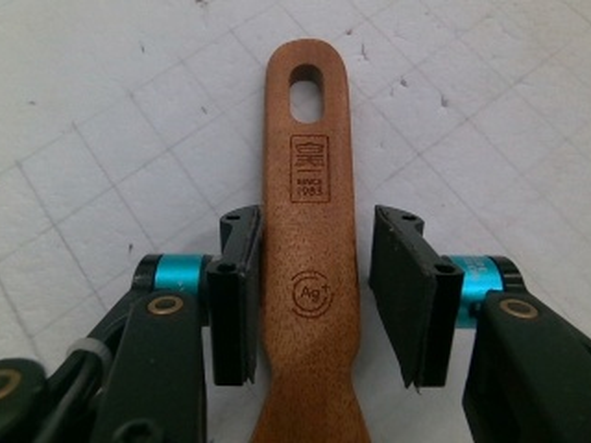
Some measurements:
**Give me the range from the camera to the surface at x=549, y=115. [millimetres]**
128 mm.

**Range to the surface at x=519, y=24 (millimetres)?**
Approximately 137 mm.

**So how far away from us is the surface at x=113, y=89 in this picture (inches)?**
Estimated at 4.9 in.

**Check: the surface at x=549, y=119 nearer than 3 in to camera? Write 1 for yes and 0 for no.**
0

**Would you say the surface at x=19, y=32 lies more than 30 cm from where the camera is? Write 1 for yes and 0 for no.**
0

